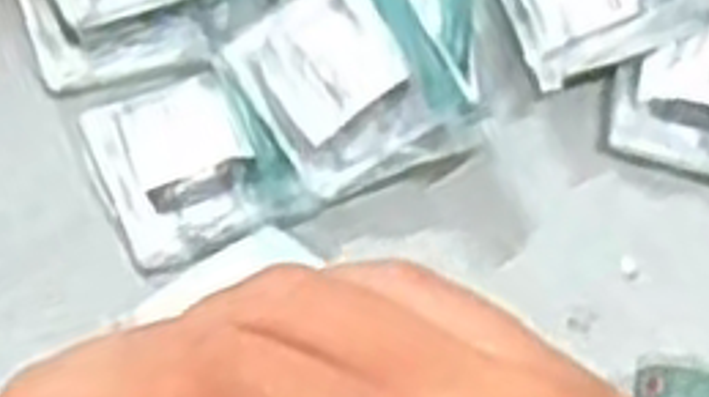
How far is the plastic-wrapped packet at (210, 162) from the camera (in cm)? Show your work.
Opposite edges: (102, 202), (266, 131)
Real size ≈ 8.4 cm
Apparent size = sqrt((266 - 102)^2 + (202 - 131)^2) = 179 px
Focal length ≈ 1660 px
Distance from the camera = focal length * real size / apparent size = 1660 * 8.4 / 179 = 77.9 cm
